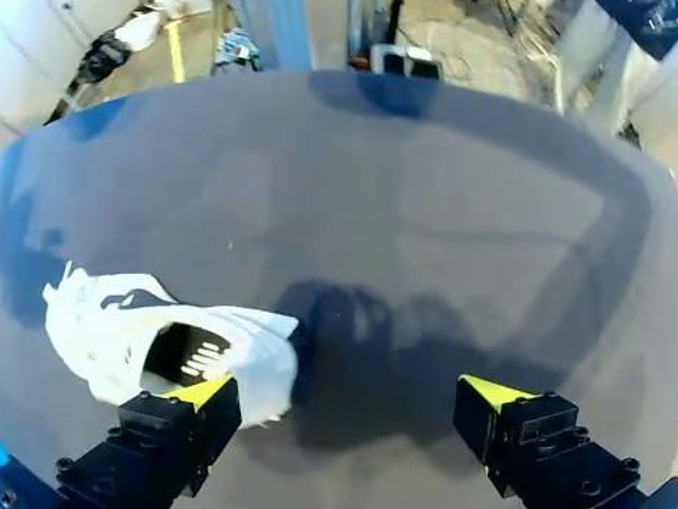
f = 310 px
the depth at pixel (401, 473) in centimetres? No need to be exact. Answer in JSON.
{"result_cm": 22}
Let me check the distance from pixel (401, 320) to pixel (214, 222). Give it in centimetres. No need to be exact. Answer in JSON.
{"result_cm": 20}
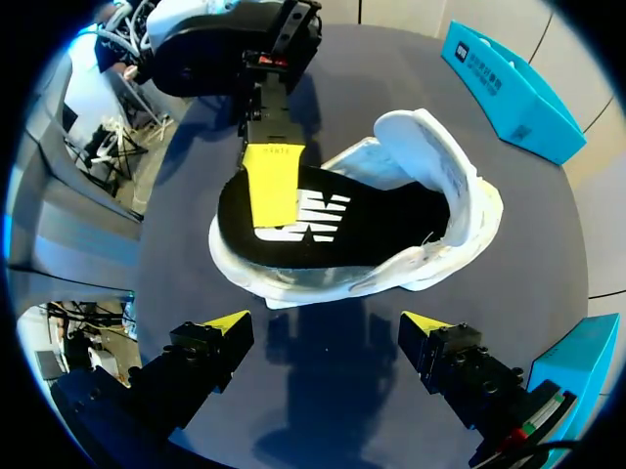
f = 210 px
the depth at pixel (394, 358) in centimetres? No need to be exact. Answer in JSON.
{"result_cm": 19}
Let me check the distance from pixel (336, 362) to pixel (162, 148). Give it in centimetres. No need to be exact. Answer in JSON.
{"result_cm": 211}
